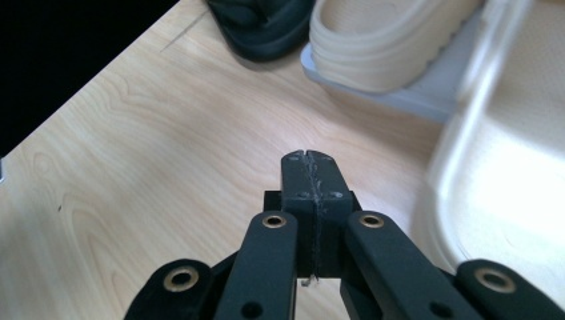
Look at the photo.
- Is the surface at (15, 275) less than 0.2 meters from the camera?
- No.
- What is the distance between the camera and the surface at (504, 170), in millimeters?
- 167 millimeters.
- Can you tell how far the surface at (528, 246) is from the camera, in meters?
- 0.147 meters.
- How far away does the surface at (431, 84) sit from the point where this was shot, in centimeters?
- 20.2 centimeters.
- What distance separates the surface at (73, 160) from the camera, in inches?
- 11.9 inches.
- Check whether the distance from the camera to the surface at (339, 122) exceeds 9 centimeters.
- Yes.
